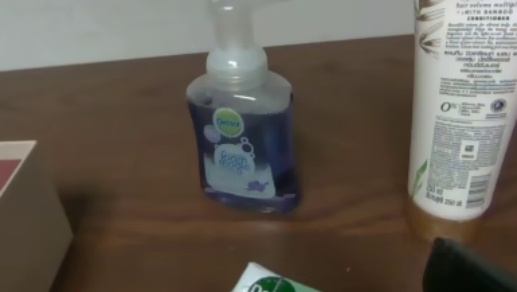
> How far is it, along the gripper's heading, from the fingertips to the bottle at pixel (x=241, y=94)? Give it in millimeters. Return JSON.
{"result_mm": 196}
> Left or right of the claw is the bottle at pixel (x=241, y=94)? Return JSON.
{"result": "right"}
